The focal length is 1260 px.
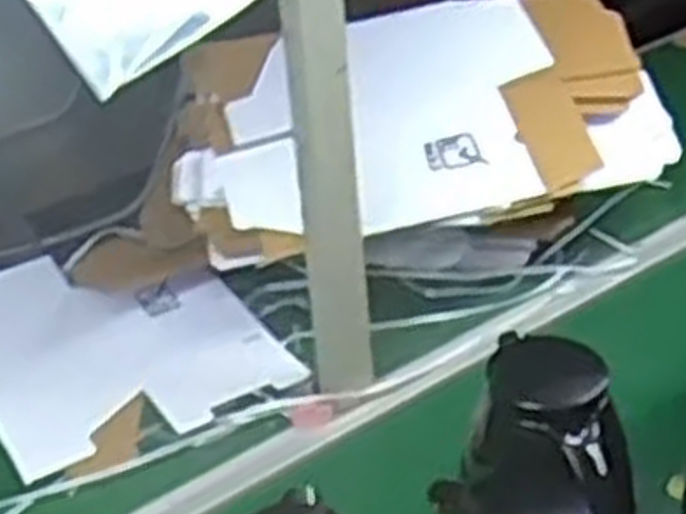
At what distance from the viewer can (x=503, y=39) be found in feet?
4.269

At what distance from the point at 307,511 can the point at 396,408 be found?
410 millimetres

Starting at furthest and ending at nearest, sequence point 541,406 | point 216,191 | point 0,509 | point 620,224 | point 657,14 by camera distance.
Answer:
point 657,14 > point 620,224 > point 216,191 > point 0,509 > point 541,406

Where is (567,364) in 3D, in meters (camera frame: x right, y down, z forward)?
(0.152, 0.072, 0.867)

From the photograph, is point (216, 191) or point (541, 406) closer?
point (541, 406)

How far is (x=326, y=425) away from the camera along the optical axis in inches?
45.18

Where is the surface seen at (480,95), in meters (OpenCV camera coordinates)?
(0.135, -0.160, 1.247)

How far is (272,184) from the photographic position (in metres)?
1.174

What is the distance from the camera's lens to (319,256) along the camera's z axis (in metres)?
1.115

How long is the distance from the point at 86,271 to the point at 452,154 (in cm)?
43.0

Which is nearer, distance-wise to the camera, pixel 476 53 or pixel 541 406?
pixel 541 406

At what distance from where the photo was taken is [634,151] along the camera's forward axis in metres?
1.269

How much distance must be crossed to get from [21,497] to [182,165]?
1.185 feet

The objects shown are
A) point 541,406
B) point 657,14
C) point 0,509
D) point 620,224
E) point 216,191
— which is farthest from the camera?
point 657,14

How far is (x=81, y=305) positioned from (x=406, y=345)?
0.344 meters

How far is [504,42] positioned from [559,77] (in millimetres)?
66

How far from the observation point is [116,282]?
1.342m

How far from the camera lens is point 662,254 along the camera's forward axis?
1.283m

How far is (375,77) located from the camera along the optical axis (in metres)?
1.218

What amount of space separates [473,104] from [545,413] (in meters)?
0.483

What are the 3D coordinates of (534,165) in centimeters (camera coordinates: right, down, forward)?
(18.2, -8.7, 120.7)

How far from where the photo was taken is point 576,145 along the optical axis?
1245 millimetres

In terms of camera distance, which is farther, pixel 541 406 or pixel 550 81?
pixel 550 81
